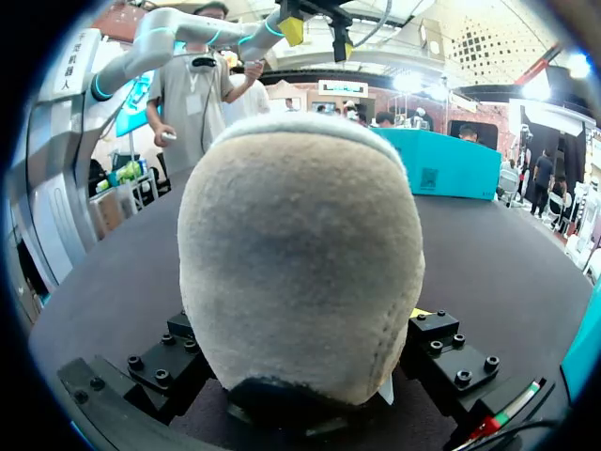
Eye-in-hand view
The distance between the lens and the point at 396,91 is 4.5 m.
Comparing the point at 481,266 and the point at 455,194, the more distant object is the point at 455,194.
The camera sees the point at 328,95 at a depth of 5.2 m.
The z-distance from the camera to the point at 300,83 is 5.1 m.
